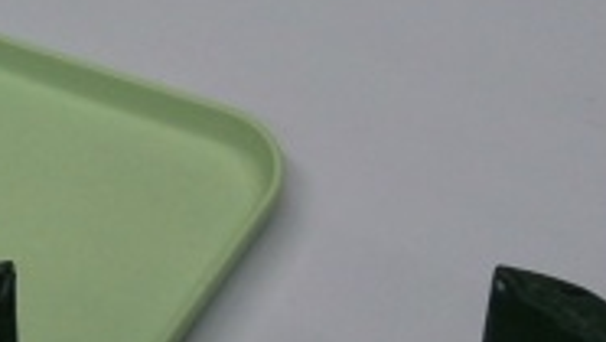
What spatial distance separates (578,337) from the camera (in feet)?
0.280

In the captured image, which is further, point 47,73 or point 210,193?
point 47,73

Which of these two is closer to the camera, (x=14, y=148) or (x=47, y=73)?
(x=14, y=148)

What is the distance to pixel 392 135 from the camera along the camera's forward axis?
26.4cm

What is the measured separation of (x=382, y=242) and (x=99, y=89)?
0.399 feet

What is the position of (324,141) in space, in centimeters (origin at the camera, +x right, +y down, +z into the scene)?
(0.6, -1.0, 26.0)

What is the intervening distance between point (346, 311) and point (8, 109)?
0.151 metres

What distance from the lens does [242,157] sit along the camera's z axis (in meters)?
0.247

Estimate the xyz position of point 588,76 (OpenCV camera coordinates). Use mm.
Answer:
(105, -34, 296)

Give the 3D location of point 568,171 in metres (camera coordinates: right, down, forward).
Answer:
(0.086, 0.001, 0.254)

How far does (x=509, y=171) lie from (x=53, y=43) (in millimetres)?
188

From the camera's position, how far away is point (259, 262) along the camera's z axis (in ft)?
0.711

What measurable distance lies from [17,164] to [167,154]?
53 millimetres

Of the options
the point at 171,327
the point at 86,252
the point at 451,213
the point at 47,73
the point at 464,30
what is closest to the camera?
the point at 171,327

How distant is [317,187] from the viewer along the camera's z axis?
0.242 metres

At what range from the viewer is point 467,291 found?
213 millimetres

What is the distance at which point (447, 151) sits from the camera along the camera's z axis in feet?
0.846

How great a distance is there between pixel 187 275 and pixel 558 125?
145 millimetres

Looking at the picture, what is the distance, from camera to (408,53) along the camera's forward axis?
302 mm

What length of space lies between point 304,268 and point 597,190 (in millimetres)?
101

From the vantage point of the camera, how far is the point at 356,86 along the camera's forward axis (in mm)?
285

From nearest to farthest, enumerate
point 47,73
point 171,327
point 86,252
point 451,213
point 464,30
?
point 171,327 < point 86,252 < point 451,213 < point 47,73 < point 464,30

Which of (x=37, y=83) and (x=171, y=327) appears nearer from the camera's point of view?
(x=171, y=327)
